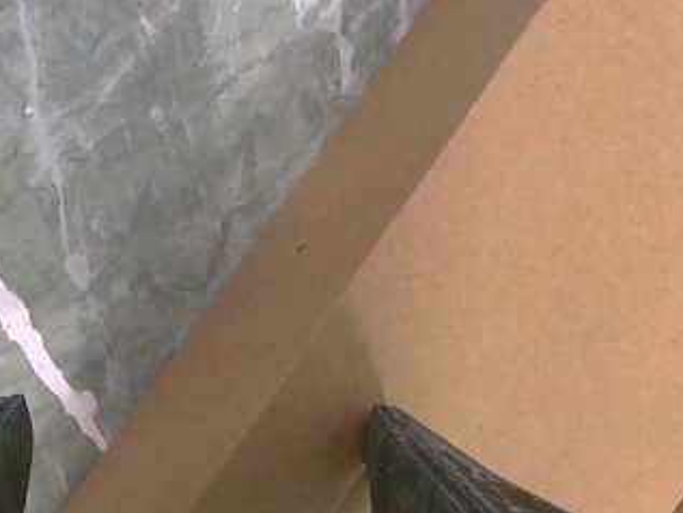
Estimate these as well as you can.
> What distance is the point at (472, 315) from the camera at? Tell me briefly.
Depth: 156 mm.
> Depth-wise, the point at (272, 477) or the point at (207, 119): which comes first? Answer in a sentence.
The point at (272, 477) is in front.
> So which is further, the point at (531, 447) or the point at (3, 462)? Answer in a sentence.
It's the point at (531, 447).
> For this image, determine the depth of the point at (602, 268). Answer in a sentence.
The camera is 167 mm from the point at (602, 268).
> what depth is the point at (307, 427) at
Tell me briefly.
144 mm or so.
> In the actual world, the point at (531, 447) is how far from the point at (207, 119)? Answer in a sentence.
The distance is about 94 mm.
